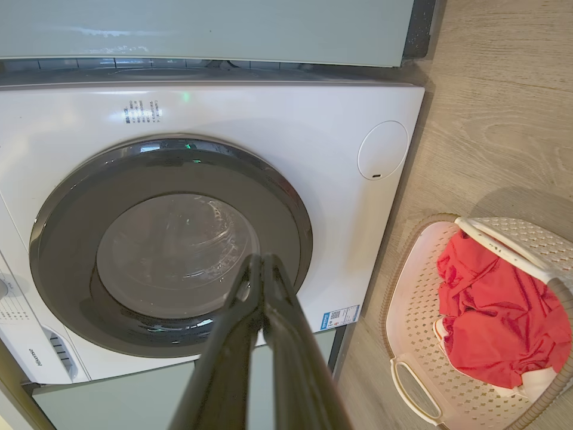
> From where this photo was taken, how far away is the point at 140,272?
55.1 cm
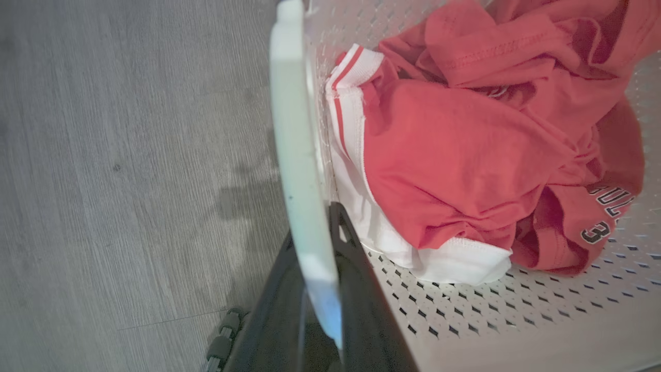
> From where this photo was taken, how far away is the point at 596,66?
14.5 cm
